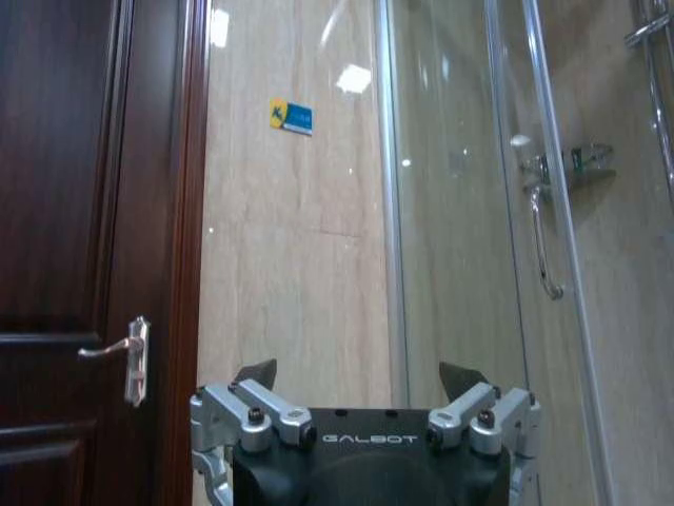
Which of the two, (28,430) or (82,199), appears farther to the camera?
(82,199)

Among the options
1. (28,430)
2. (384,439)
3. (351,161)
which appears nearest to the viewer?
(384,439)

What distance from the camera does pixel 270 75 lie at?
912mm

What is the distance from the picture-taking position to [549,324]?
587 millimetres

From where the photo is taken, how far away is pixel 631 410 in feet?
3.578

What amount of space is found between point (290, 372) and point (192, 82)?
55.9 centimetres

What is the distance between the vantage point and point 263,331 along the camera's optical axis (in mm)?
781

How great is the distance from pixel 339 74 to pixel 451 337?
64.2 cm

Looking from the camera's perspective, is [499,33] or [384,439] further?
[499,33]

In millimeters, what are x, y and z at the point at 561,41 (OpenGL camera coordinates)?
(916, 663, -1411)

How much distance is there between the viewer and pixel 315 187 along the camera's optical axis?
90.5cm

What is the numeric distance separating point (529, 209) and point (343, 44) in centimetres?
67.5

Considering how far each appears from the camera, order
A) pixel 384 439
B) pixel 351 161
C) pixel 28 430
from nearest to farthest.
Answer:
pixel 384 439 < pixel 28 430 < pixel 351 161

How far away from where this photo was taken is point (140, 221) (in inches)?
31.62

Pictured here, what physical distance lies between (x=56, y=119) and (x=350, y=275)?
0.730 meters

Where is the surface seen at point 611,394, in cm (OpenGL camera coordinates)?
(90.5, -34.9, -113.5)

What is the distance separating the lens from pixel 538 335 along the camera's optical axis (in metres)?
0.595

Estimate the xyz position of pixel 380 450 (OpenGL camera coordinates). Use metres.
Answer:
(0.014, -0.051, -0.119)

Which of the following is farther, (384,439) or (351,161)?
(351,161)

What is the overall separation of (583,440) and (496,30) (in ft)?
2.000

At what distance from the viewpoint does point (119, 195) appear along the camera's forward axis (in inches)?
31.31

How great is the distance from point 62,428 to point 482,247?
0.894m

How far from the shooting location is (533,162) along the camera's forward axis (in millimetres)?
638
